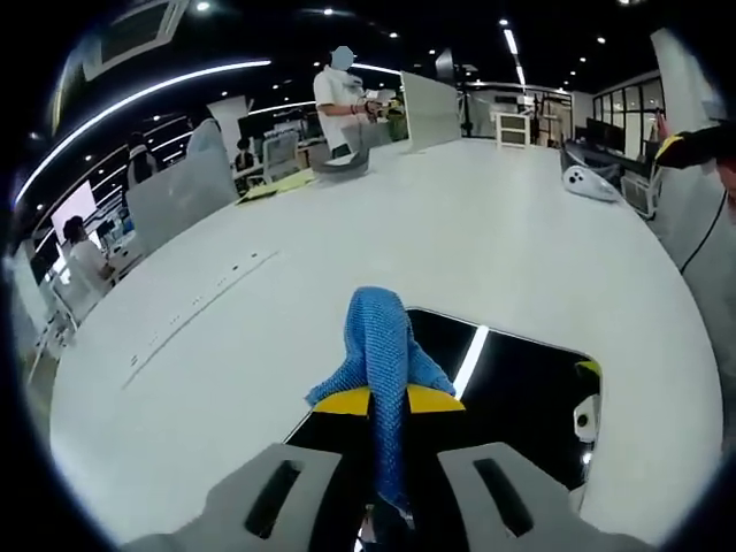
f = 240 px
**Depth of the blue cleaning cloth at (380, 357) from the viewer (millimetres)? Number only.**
113

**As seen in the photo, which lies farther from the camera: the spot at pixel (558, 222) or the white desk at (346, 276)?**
spot at pixel (558, 222)

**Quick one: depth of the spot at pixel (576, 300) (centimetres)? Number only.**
16.1

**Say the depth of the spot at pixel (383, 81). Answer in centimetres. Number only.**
452.8

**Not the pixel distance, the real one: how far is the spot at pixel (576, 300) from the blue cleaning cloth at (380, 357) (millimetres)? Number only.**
178

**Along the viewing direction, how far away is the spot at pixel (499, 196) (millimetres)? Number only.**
372

